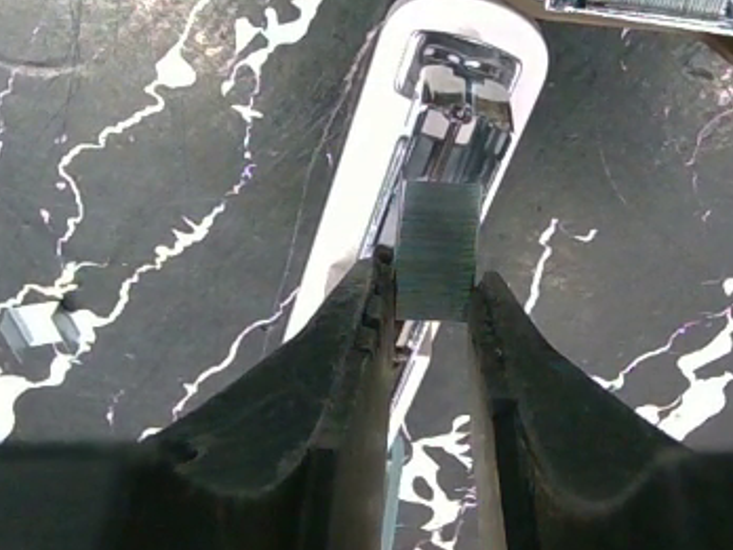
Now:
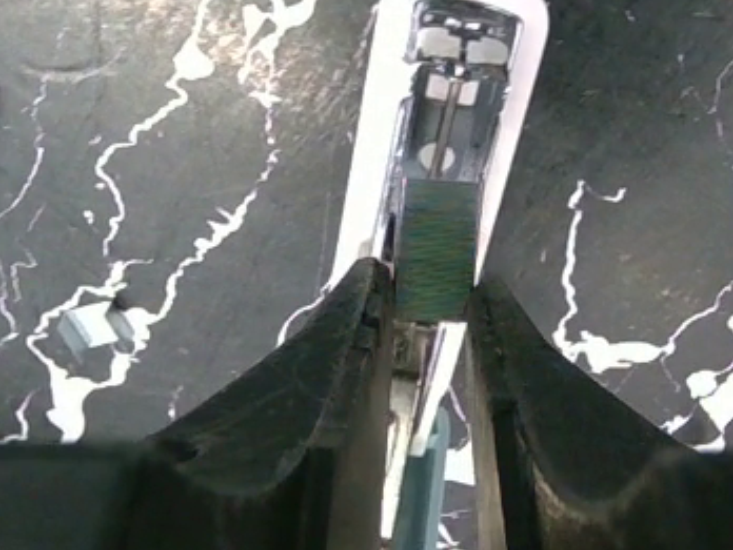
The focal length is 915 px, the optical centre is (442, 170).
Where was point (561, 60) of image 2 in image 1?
[551, 102]
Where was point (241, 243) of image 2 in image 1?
[203, 253]
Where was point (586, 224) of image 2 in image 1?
[554, 261]
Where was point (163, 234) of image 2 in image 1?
[122, 239]
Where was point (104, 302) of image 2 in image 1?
[51, 302]
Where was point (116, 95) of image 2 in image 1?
[89, 96]
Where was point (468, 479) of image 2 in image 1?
[406, 496]
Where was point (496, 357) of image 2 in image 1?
on the gripper
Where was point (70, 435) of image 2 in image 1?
out of view
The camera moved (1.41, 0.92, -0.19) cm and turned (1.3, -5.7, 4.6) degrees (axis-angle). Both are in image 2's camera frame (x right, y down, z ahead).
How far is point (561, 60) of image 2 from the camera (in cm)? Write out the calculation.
Same point in image 1: (551, 102)
Lens distortion: small
Without the rotation = (551, 102) rotated by (-1.3, 5.7, -4.6) degrees = (639, 110)
Parallax in x = 639 - 561 = 78 px
Pixels from centre = 639 - 442 = 197 px
Depth = (focal length × move right - pixels from centre × move ahead) / parallax = (915 × 1.41 - 197 × (-0.19)) / 78 = (1290.15 - (-37.43)) / 78 = 1327.58 / 78 = 17.0 cm
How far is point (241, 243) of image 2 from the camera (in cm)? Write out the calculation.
Same point in image 1: (203, 253)
Lens distortion: small
Without the rotation = (203, 253) rotated by (-1.3, 5.7, -4.6) degrees = (306, 287)
Parallax in x = 306 - 241 = 65 px
Pixels from centre = 306 - 442 = -136 px
Depth = (focal length × move right - pixels from centre × move ahead) / parallax = (915 × 1.41 - (-136) × (-0.19)) / 65 = (1290.15 - 25.84) / 65 = 1264.31 / 65 = 19.5 cm
